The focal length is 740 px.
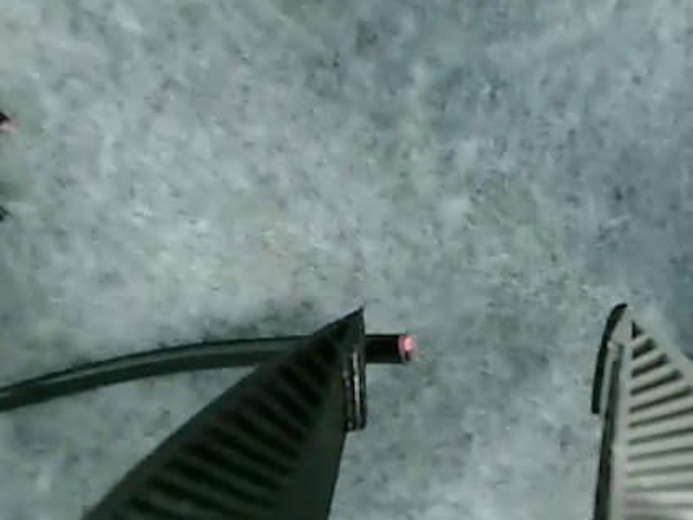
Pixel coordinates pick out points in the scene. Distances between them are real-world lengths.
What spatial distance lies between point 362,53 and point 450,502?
93 millimetres

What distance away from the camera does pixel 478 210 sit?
5.12 inches

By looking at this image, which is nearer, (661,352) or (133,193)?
(661,352)

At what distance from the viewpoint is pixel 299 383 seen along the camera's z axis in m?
0.112

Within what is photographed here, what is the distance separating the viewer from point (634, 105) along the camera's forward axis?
119mm

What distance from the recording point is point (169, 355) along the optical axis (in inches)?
5.90

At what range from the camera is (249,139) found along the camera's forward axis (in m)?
0.132

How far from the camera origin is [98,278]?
0.148 metres

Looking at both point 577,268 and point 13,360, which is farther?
point 13,360

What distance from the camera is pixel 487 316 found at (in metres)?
0.137

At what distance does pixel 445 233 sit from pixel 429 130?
0.019 metres

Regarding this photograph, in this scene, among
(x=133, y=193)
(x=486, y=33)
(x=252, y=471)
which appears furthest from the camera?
(x=133, y=193)

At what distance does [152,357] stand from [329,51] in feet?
0.230

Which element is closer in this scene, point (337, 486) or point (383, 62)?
point (383, 62)

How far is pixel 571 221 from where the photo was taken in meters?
0.128

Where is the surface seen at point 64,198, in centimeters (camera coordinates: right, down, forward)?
(-5.2, -1.2, 14.2)

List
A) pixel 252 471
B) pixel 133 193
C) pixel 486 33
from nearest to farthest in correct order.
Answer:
pixel 252 471
pixel 486 33
pixel 133 193

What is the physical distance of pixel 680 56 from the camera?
0.115m

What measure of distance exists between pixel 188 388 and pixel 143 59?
6.5 centimetres

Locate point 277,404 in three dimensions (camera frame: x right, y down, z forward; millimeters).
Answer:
(-10, 20, 106)

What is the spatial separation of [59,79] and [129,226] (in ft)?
0.094

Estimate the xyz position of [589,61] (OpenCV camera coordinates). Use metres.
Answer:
(0.040, -0.033, 0.118)
